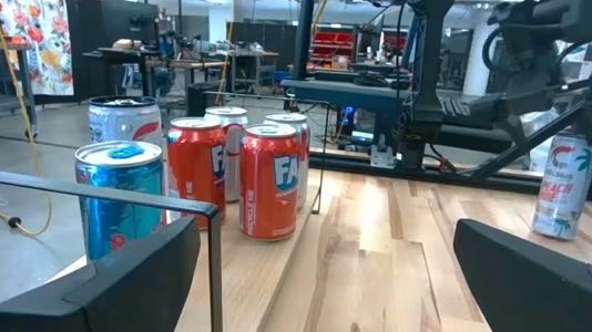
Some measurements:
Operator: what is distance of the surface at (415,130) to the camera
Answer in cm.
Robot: About 74 cm from the camera.
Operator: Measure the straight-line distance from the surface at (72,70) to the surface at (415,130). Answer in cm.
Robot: It's about 514 cm.
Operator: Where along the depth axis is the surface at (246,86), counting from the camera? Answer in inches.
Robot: 185 in.
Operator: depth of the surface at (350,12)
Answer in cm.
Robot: The depth is 406 cm.
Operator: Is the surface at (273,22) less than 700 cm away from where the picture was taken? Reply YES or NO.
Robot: YES
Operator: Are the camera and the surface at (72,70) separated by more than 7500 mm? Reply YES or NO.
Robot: NO
